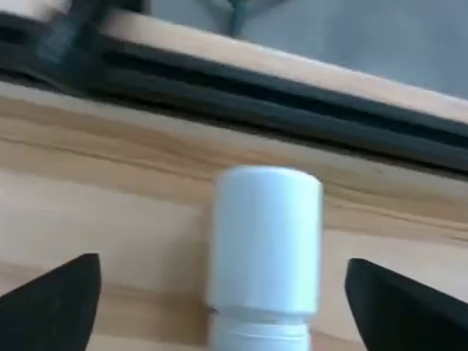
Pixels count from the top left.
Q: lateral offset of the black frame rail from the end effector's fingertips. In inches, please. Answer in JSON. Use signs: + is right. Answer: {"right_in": -2.4}
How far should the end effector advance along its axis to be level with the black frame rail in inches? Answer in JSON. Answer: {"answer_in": 2.1}
